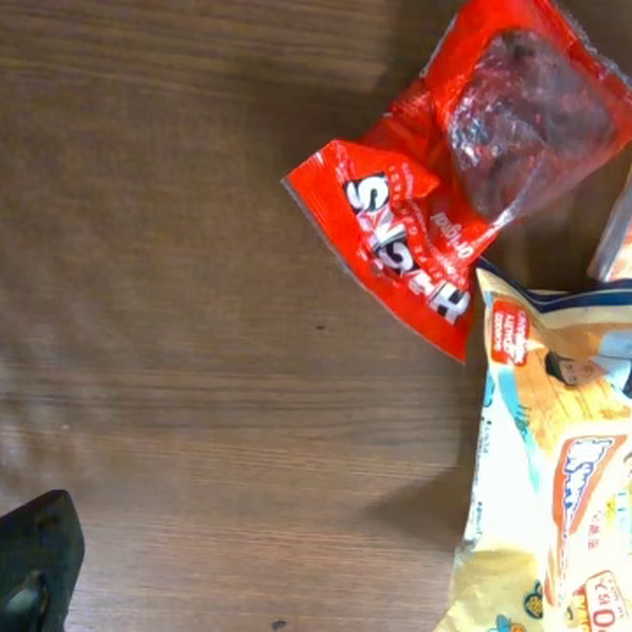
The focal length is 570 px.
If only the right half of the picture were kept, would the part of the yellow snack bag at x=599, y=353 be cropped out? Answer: no
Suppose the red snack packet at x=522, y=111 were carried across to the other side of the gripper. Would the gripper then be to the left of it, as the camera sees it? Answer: no
